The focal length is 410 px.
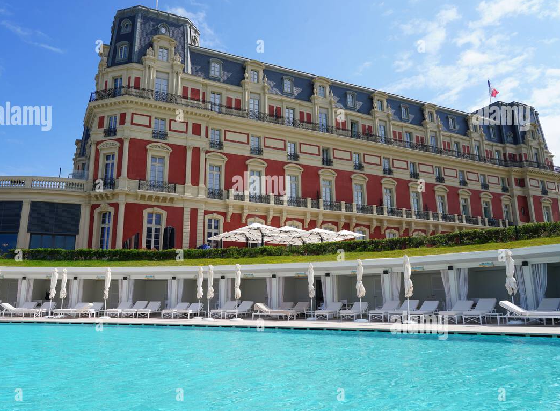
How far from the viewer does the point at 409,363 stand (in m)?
8.08

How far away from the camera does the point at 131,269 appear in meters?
19.2

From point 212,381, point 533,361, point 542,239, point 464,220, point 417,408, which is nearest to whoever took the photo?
point 417,408

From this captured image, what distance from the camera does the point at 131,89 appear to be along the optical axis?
2614 centimetres

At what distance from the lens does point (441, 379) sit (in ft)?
21.8

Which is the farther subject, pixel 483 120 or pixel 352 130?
pixel 483 120

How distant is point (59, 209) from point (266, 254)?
1278 centimetres

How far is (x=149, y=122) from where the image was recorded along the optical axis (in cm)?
2638

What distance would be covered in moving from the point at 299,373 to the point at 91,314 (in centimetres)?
1451

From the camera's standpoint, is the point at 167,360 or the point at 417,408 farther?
the point at 167,360

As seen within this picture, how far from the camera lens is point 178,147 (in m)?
26.9

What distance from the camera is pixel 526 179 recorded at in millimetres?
41097

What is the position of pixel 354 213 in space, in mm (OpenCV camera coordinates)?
(5508, 602, 31192)

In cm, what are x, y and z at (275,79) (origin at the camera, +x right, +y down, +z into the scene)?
(-41, -998, 3287)

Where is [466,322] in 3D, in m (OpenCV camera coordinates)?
(6.27, 3.95, 14.22)

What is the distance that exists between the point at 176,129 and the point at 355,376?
2315cm

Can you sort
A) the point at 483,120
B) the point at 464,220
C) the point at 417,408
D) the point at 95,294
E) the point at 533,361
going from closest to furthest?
the point at 417,408 → the point at 533,361 → the point at 95,294 → the point at 464,220 → the point at 483,120

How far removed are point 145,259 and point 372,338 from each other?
1485 cm

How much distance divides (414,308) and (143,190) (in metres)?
16.9

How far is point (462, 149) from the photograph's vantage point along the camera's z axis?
4024 cm

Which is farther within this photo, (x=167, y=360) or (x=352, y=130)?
(x=352, y=130)

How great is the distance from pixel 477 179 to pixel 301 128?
1841 centimetres

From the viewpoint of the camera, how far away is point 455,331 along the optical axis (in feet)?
38.4
